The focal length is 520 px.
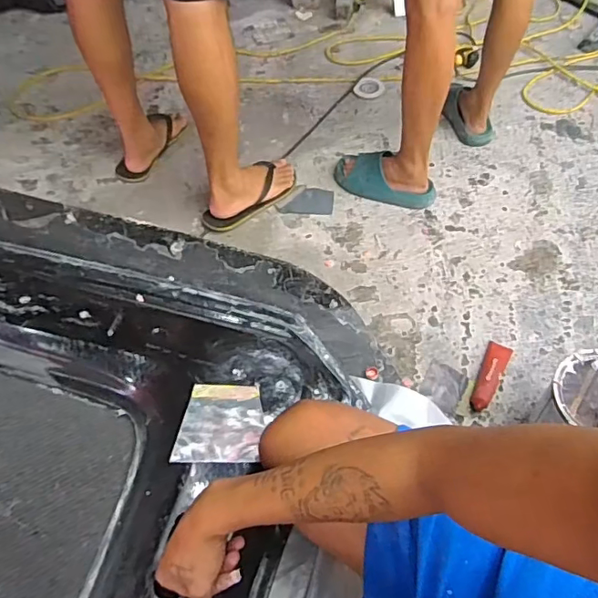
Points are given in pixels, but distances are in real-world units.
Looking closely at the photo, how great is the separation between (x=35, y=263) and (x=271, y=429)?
0.407 meters

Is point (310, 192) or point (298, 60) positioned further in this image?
point (298, 60)

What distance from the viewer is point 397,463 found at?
402mm

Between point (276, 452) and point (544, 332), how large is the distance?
0.717 metres

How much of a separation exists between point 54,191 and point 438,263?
0.966 m

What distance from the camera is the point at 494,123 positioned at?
1.435m

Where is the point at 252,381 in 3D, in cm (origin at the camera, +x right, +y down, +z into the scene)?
(-5.7, 11.0, 69.8)

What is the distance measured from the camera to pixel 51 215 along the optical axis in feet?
2.542

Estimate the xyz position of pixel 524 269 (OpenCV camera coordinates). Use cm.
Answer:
(51.3, -6.7, 113.1)

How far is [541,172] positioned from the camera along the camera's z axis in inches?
51.41

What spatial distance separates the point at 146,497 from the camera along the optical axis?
63.0 cm

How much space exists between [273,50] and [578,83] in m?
0.948

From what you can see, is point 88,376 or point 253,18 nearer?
point 88,376

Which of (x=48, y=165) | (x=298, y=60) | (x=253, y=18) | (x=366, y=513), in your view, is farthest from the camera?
(x=253, y=18)

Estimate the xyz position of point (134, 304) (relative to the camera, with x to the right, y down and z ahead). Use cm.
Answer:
(-21.4, 1.0, 73.5)

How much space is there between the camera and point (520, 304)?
3.540 feet

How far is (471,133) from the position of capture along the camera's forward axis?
54.44 inches

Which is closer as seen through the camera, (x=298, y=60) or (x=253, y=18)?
(x=298, y=60)

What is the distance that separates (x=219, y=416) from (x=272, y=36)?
149.7 centimetres

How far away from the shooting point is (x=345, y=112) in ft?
4.987

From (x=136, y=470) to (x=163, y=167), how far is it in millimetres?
974

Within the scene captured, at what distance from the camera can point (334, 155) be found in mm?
1423

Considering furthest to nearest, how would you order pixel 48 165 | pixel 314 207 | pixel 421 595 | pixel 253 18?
pixel 253 18
pixel 48 165
pixel 314 207
pixel 421 595
